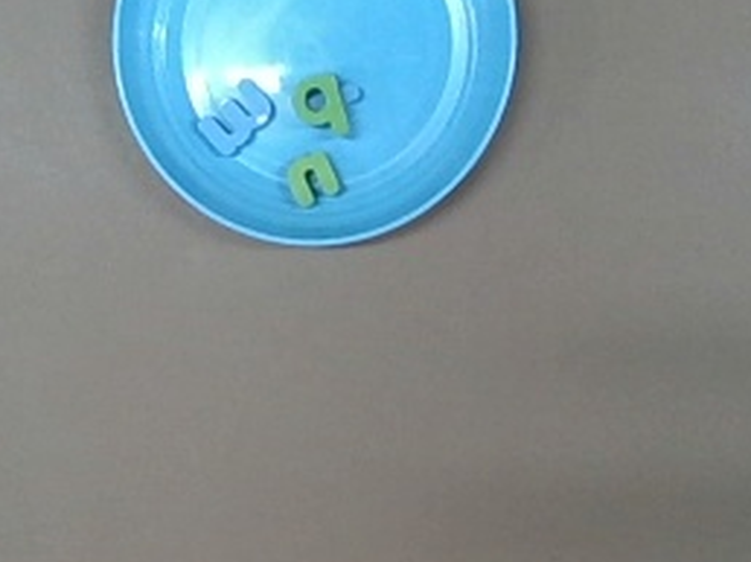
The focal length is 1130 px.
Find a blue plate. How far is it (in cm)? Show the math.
Location: (312, 4)
Endpoints: (114, 37), (516, 37)
Size in pixels = 516 − 114 = 402 px
Physical size ≈ 19.9 cm
Distance = focal length × physical size / size in pixels = 1130 × 19.9 / 402 = 55.9 cm
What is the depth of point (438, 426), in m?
0.604
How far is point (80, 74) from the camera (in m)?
0.587
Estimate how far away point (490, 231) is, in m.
0.587
